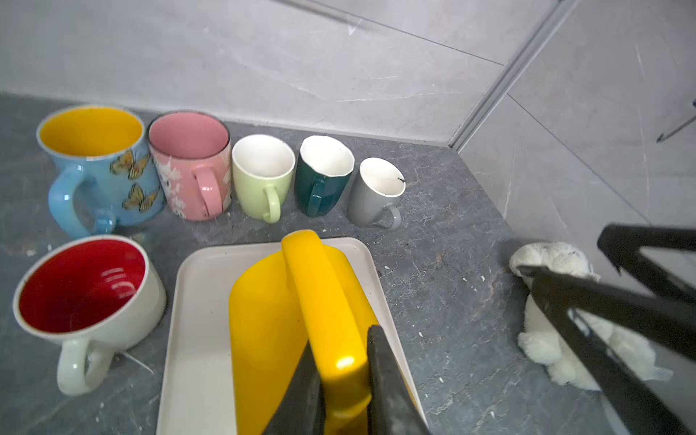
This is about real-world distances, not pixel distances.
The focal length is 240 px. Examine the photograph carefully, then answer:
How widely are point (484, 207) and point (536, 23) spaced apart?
423 millimetres

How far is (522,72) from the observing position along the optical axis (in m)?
0.616

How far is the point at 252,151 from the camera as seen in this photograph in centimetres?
36.2

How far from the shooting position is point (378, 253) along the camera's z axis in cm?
42.9

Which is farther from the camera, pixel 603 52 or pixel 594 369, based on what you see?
pixel 603 52

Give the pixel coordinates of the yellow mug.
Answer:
(270,319)

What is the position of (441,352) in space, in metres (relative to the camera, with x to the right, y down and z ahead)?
(0.138, 0.198, 0.357)

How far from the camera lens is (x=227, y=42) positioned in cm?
44.4

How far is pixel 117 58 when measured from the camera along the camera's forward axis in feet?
1.372

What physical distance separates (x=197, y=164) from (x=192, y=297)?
0.152m

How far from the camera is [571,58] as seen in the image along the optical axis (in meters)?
0.529

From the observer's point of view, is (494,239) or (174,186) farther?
(494,239)

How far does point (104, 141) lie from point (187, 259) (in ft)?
0.545

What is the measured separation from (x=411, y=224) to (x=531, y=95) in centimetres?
44.6

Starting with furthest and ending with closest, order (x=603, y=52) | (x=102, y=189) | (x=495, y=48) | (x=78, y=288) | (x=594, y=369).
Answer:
1. (x=495, y=48)
2. (x=603, y=52)
3. (x=102, y=189)
4. (x=78, y=288)
5. (x=594, y=369)

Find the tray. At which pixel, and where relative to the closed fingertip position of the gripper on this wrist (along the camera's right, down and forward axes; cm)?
[200, 301], offset (-18.1, 5.7, 20.3)

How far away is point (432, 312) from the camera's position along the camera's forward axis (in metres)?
0.391

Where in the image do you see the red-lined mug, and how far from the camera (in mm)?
[82,287], 244 mm

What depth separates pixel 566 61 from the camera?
537mm

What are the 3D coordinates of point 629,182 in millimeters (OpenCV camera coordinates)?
(537, -44, 464)
